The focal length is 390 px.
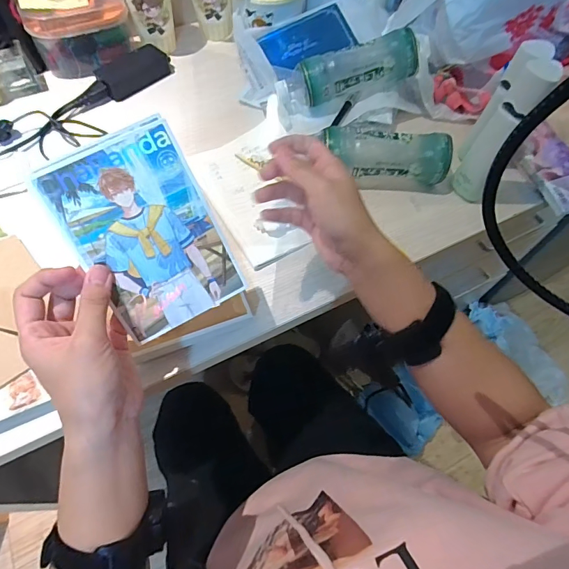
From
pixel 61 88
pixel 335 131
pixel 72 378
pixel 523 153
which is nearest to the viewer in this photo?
pixel 72 378

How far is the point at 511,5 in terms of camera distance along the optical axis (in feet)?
1.841

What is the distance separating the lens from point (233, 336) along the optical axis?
1.411 feet

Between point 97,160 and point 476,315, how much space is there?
1.094 meters

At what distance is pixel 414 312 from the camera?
1.043 ft

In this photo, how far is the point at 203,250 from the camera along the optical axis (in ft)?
1.025

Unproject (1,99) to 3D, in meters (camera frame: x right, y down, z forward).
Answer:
(-0.432, -0.282, 0.598)

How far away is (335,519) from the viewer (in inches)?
11.93

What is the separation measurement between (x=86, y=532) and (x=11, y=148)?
0.523 m

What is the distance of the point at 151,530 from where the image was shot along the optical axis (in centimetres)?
29.9

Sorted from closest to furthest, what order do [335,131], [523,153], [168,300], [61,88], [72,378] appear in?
[72,378] → [168,300] → [335,131] → [523,153] → [61,88]

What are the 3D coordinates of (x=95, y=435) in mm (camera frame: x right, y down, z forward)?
(-124, 99, 258)

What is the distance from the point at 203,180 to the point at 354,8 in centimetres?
40.8

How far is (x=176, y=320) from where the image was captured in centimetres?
32.1

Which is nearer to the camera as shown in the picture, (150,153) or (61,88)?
(150,153)

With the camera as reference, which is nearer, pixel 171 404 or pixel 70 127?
pixel 70 127

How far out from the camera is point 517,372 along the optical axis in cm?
33.0

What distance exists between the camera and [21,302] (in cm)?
27.7

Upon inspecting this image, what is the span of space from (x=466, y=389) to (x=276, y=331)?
0.664 ft

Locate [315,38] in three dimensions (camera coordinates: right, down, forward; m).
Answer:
(0.051, -0.402, 0.639)

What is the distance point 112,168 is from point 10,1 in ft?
1.658

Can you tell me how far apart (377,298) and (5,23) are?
0.663 m
